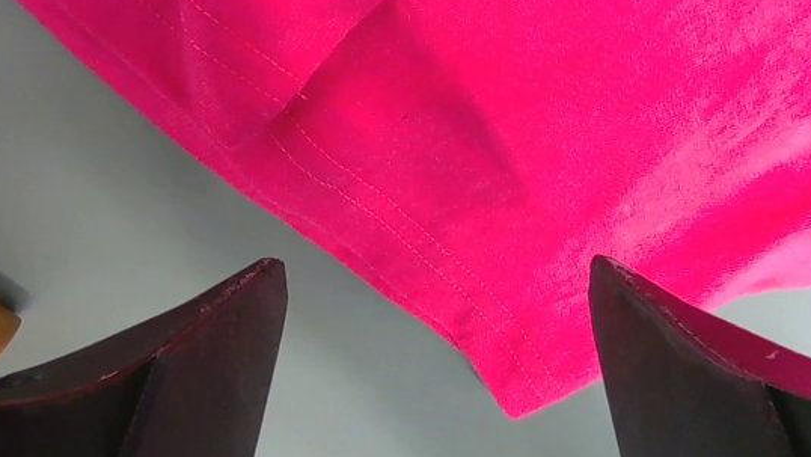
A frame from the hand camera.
Along the camera's viewing axis, the red cloth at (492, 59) is 13.9 cm out.
With respect to the gripper tips, the lateral displacement of the red cloth is 1.3 cm right.
